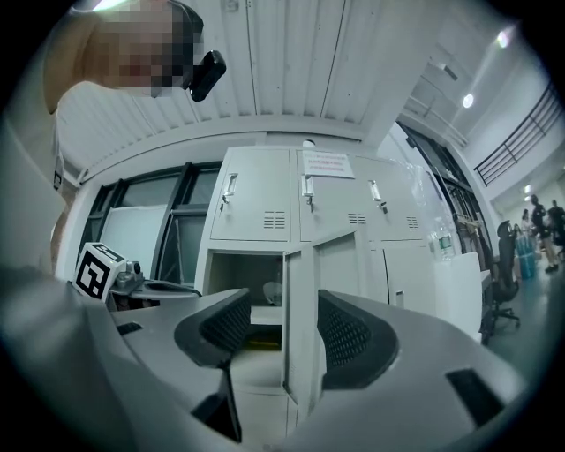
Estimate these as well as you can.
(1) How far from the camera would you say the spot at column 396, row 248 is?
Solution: 39.2 cm
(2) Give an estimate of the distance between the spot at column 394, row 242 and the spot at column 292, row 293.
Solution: 40.6 cm
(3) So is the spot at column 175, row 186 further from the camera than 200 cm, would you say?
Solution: no
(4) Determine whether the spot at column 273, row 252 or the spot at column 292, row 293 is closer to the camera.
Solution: the spot at column 292, row 293
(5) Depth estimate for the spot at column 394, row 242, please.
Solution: 40.2 cm
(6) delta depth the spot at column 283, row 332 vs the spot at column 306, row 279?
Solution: 4.1 cm
